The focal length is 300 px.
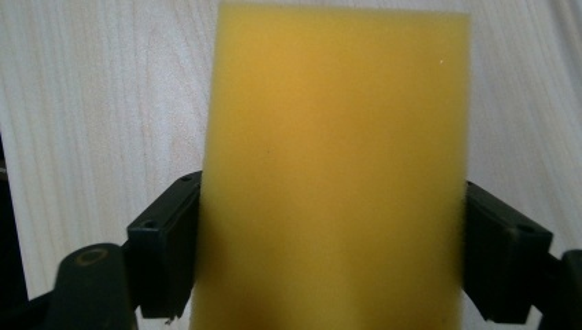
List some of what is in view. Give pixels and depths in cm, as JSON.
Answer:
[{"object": "sponge", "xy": [336, 171], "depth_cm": 7.6}]

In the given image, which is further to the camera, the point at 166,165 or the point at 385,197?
the point at 166,165

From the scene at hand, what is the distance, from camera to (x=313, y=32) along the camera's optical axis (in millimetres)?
76

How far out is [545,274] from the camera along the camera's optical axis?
6.4cm

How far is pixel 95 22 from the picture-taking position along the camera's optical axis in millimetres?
123

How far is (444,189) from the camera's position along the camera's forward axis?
0.078 meters

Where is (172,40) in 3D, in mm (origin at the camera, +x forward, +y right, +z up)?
(121, -48, 50)

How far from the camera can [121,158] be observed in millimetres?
118

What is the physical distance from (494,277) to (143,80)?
133 millimetres

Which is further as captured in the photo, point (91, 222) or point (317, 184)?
point (91, 222)

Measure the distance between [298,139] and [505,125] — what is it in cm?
8.8

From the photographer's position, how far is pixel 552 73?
11.3 centimetres

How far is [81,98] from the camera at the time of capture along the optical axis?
0.396 feet

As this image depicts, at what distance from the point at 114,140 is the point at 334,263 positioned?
0.098 meters

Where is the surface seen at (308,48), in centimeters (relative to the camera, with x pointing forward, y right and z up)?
(7.6, 0.5, 3.0)

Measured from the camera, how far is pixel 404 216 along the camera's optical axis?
0.076m
